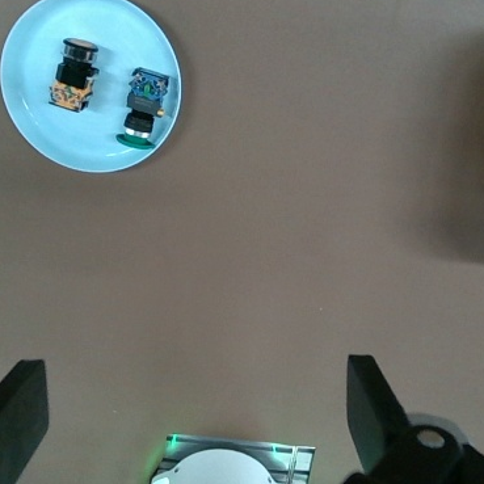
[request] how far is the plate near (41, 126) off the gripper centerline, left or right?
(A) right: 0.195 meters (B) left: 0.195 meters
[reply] (B)
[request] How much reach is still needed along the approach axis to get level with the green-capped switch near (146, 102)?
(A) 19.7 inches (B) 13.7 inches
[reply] (B)
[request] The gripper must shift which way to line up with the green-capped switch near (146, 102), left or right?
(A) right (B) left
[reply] (B)
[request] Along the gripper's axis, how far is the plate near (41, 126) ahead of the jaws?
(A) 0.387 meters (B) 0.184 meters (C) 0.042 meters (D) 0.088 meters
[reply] (A)
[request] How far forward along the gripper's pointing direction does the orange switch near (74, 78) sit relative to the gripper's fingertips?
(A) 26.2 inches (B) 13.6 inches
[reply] (B)
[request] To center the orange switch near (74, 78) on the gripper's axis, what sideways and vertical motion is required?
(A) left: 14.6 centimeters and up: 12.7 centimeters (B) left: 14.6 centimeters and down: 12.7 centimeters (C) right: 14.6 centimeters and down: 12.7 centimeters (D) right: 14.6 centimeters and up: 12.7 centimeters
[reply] (A)
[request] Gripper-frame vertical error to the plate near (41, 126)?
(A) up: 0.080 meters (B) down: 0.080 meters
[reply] (A)
